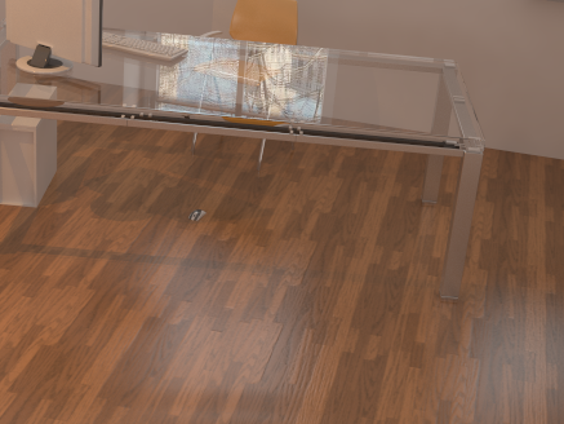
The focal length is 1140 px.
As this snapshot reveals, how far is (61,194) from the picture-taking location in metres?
5.62

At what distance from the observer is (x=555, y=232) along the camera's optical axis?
5712 millimetres

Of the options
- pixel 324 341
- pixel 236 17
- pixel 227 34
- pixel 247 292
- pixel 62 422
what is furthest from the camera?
pixel 227 34

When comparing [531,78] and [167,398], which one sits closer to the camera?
[167,398]

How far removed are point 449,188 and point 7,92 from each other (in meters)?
2.50

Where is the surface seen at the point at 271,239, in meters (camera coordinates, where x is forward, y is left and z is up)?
(5.36, 0.05, -0.13)

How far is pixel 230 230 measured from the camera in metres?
5.41

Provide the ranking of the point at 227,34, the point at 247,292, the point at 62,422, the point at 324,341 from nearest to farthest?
the point at 62,422
the point at 324,341
the point at 247,292
the point at 227,34

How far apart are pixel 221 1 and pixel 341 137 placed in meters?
2.29

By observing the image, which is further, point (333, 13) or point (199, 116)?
point (333, 13)

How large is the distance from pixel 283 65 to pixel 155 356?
64.6 inches

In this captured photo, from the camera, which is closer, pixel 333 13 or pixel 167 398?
pixel 167 398

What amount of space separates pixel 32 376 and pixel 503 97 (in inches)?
137

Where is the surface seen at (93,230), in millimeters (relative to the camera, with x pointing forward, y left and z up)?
(5287, 869, -87)

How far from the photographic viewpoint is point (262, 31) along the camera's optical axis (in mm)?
6200

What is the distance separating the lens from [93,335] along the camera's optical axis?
447 cm

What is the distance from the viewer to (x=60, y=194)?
5614mm

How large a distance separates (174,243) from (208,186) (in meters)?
0.68

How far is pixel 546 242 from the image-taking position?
560 centimetres

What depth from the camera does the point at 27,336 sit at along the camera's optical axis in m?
4.41

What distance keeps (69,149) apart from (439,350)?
8.28 feet

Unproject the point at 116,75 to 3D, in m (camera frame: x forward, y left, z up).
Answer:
(5.00, 0.72, 0.59)

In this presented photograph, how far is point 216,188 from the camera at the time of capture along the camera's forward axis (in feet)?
19.2
